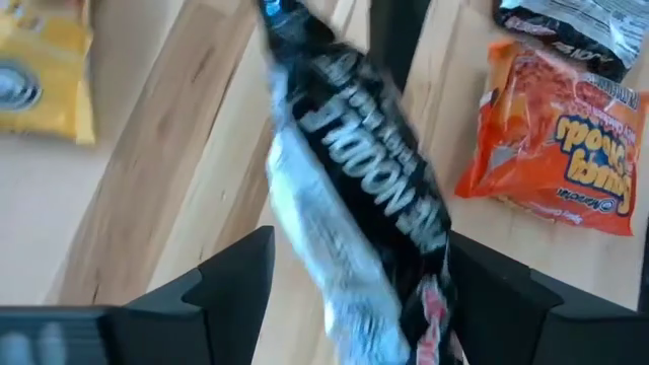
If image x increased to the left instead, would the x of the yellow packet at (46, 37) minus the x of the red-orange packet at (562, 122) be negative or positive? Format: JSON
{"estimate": "positive"}
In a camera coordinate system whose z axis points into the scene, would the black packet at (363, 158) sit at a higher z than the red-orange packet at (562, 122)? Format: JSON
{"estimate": "no"}
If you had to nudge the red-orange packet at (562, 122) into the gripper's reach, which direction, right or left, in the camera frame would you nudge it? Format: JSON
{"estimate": "left"}
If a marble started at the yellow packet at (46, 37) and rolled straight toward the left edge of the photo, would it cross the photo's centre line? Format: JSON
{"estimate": "no"}
